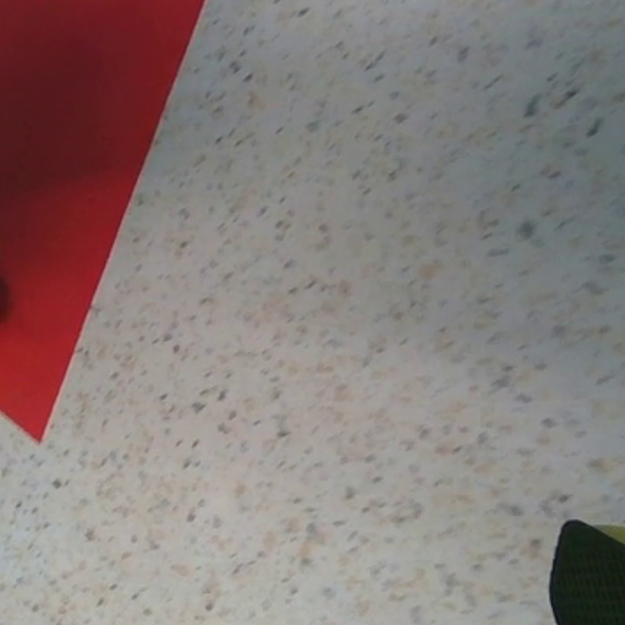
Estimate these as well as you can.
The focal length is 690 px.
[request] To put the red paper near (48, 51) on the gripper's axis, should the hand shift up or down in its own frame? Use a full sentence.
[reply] For pointing at the red paper near (48, 51), the required vertical shift in the gripper's own frame is up.
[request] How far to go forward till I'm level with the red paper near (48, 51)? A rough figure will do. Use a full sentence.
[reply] The forward offset of the red paper near (48, 51) from the gripper's fingertips along the tool axis is 24 cm.
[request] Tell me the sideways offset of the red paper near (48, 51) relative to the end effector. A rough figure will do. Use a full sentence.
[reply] Measured left/right from the fingertips, the red paper near (48, 51) sits 7 cm left.
